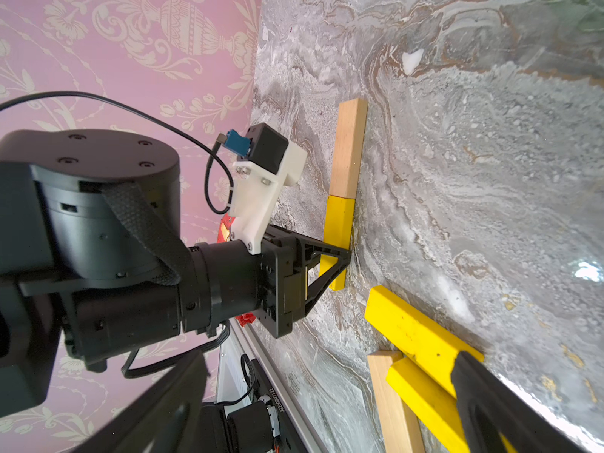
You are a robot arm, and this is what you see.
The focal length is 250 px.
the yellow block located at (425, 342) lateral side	Right
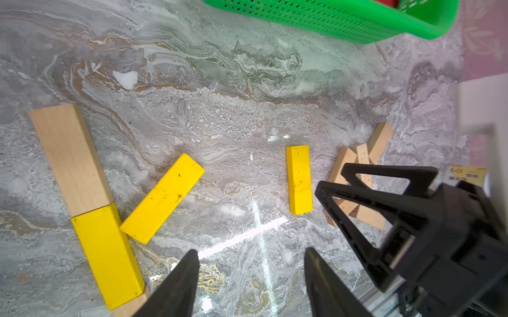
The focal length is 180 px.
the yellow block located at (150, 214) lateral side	Left
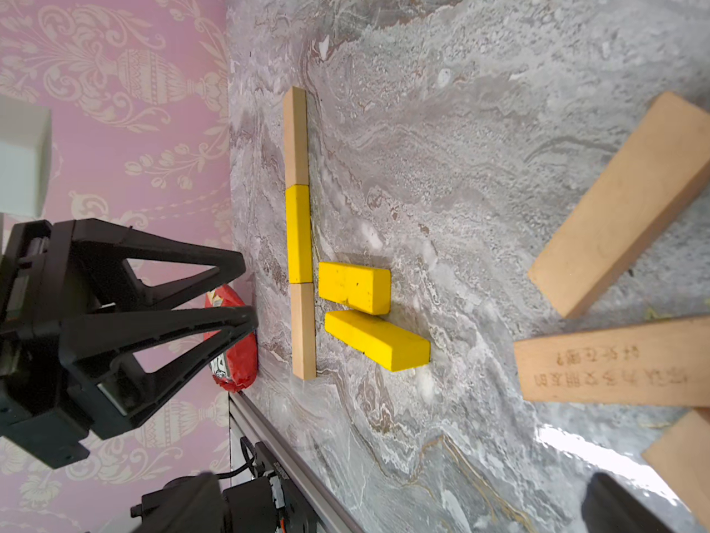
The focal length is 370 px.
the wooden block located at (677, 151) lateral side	Right
